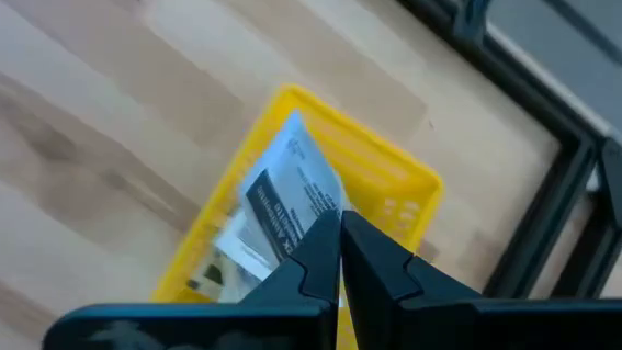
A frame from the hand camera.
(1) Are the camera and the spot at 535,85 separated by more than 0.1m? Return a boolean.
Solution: True
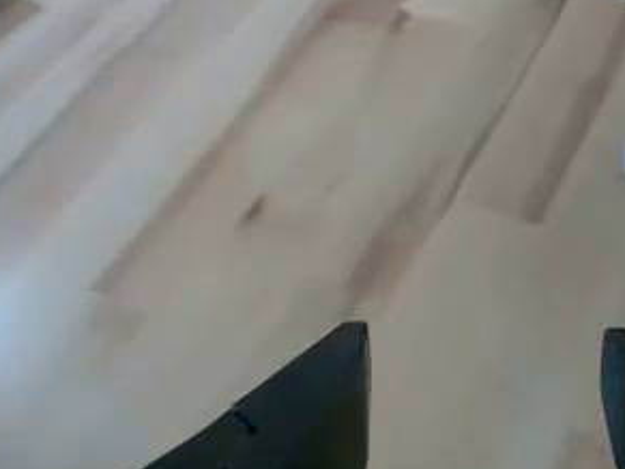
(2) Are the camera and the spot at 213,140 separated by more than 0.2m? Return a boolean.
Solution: True
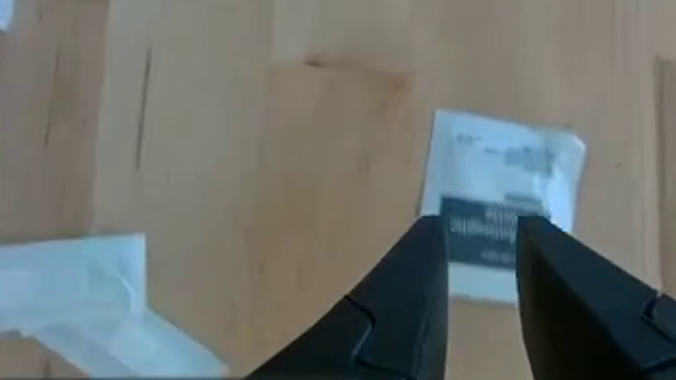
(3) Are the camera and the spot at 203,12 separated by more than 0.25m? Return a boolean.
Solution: False
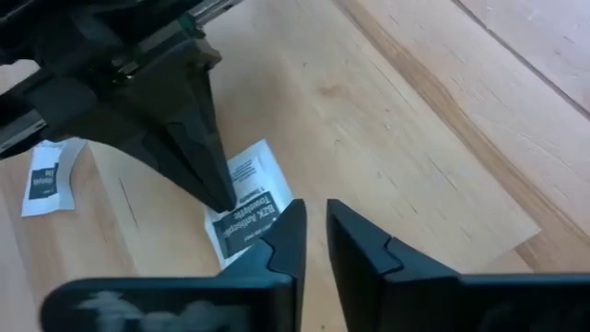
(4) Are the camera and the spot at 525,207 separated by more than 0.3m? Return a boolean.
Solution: False
